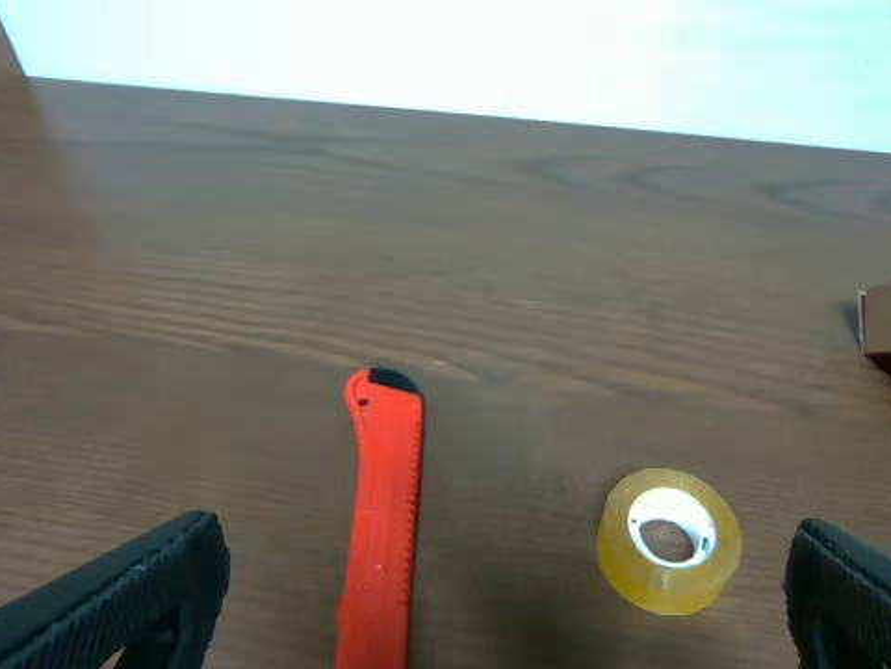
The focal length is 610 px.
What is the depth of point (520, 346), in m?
0.34
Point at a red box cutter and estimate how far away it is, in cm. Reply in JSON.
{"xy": [383, 398], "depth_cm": 28.2}
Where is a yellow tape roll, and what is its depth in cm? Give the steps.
Position in the image: (672, 588)
Edge pixels: (602, 520), (736, 565)
Apparent size = sqrt((736 - 602)^2 + (565 - 520)^2) = 141 px
Real size ≈ 5.2 cm
Depth = focal length * real size / apparent size = 610 * 5.2 / 141 = 22.5 cm
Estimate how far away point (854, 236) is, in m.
0.44
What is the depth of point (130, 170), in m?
0.47
